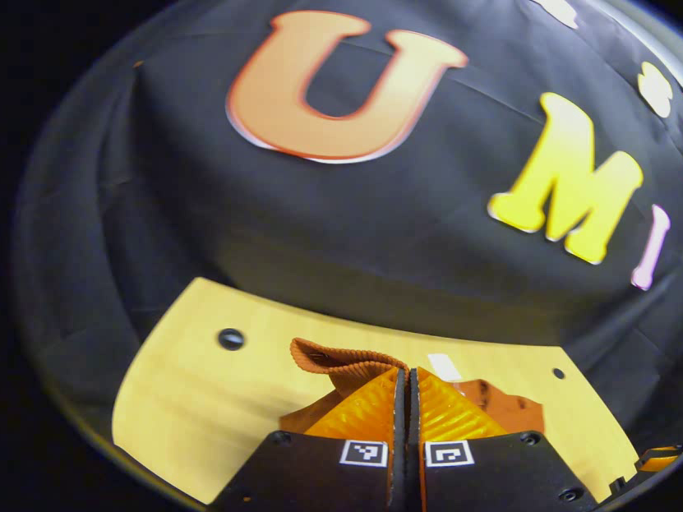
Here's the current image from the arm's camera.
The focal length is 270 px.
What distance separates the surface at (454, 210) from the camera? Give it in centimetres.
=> About 38 centimetres.
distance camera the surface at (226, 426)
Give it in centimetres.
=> About 26 centimetres.
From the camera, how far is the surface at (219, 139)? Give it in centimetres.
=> About 35 centimetres.
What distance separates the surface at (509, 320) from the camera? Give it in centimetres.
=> About 50 centimetres.
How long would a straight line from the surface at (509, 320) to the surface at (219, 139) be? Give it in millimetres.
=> About 718 millimetres.
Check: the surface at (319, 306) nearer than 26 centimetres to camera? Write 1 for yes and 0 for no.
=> 0
